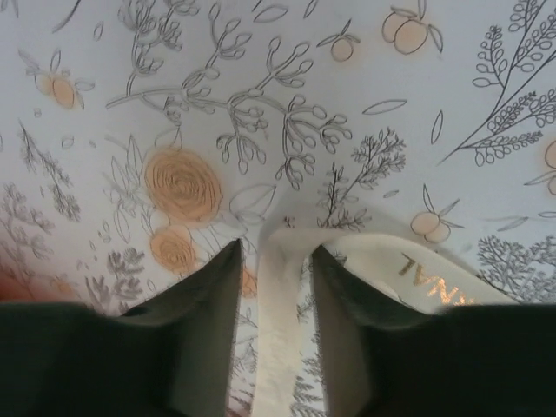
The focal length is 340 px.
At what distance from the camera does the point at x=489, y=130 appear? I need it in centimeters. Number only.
10.8

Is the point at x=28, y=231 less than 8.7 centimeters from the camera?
no

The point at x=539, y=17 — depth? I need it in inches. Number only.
3.6

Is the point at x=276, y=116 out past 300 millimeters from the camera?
no

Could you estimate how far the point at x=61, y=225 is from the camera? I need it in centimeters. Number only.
19.4

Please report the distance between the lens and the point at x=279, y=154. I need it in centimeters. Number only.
13.3

